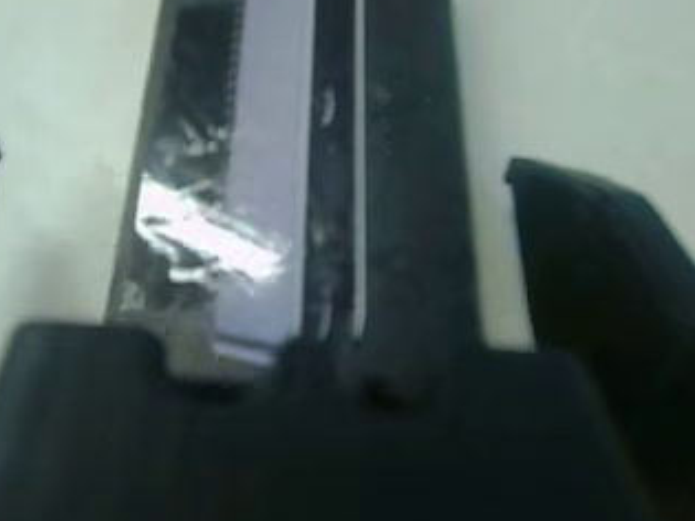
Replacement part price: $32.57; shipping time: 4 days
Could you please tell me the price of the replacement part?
The replacement part costs $32.57.
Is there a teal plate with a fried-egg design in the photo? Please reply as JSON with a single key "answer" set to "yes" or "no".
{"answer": "no"}
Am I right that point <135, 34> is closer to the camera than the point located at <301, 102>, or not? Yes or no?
No
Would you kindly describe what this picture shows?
Dark gripper parts in the foreground reach over a long, dark, shiny object with a pale lengthwise strip, set against a pale surface.
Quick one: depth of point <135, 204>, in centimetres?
9.7
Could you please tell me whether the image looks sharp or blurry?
The image looks blurry.
